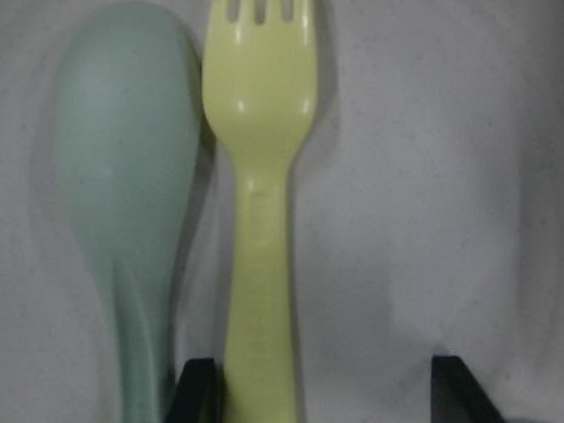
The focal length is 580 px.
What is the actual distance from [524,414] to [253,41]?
0.117 m

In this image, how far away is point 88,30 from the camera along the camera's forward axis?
5.38 inches

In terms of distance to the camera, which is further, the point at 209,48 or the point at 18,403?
the point at 18,403

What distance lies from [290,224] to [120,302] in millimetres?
47

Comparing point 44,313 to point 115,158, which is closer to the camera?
point 115,158

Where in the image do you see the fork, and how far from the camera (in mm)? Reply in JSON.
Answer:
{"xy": [260, 128], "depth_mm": 136}

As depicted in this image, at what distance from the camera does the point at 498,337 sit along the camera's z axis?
5.93 inches

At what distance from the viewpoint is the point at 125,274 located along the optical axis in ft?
0.472

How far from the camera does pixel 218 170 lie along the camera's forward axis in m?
0.147

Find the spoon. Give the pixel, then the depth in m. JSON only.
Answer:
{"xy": [119, 152], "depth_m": 0.134}

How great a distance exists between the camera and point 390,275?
149mm

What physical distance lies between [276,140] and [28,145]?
6.4cm

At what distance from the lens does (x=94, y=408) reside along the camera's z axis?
0.160m

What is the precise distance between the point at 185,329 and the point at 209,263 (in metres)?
0.019

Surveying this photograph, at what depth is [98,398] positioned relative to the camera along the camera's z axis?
0.160 m

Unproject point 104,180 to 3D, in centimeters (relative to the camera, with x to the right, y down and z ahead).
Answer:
(-4.2, -0.7, 13.6)

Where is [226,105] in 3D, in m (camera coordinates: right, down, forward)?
(-0.013, -0.025, 0.134)

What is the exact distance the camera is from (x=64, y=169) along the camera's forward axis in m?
0.138
